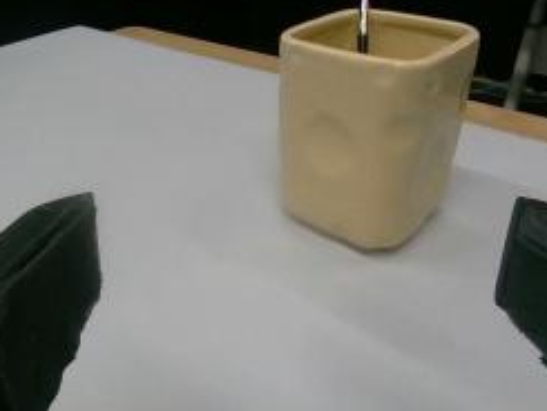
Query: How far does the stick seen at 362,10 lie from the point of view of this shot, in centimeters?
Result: 28.0 cm.
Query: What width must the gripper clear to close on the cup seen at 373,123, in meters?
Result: 0.097 m.
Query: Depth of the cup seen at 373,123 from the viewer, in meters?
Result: 0.223 m.
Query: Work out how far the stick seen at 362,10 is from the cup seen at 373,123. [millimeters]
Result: 94 mm.
